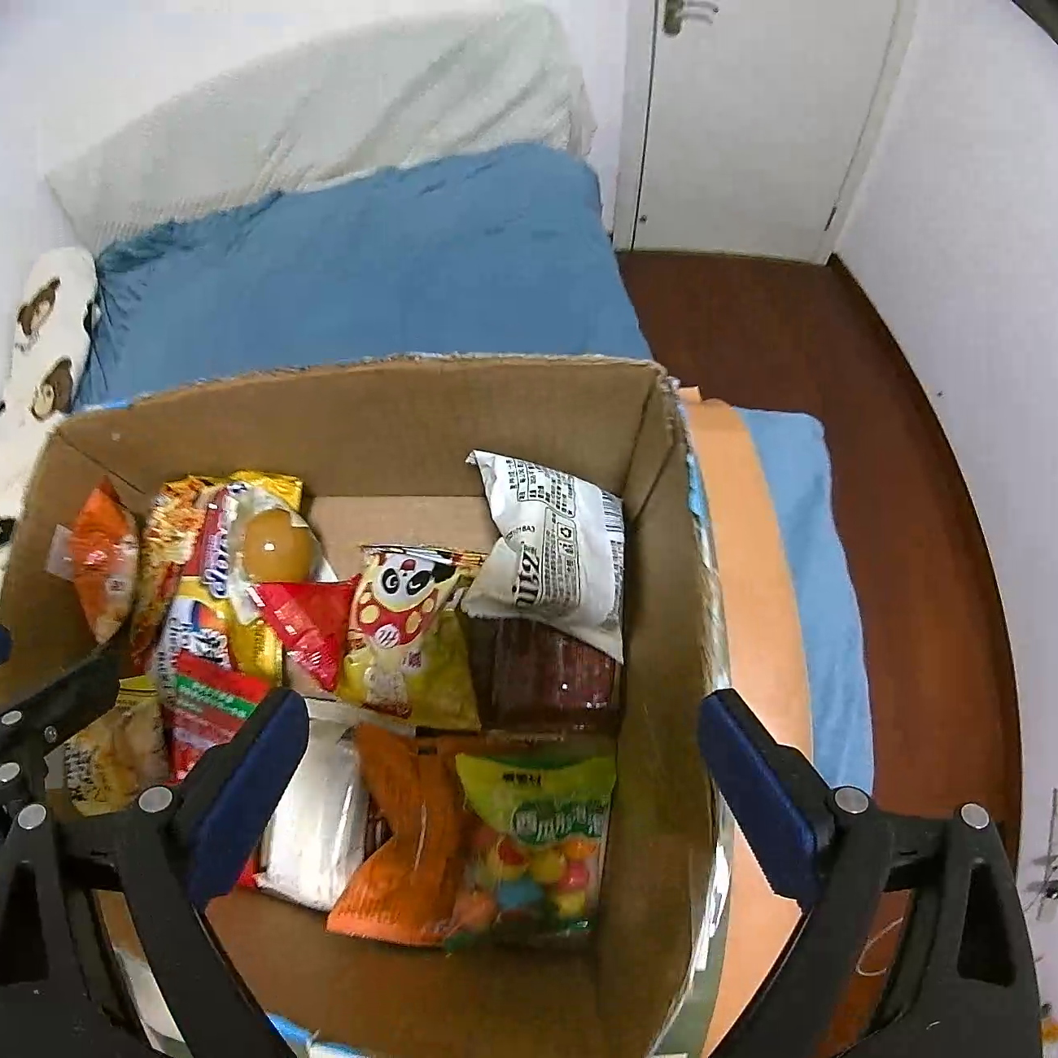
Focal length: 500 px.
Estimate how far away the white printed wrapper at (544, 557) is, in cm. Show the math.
Real span ≈ 5.5 cm
Endpoints: (489, 555), (624, 560)
Span in pixels = √((624 - 489)² + (560 - 555)²) = 135 px
Distance from the camera = focal length × real span / span in pixels = 500 × 5.5 / 135 = 20.4 cm
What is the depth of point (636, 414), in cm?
18.1
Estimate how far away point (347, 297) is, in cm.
80.2
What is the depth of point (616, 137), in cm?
100.3
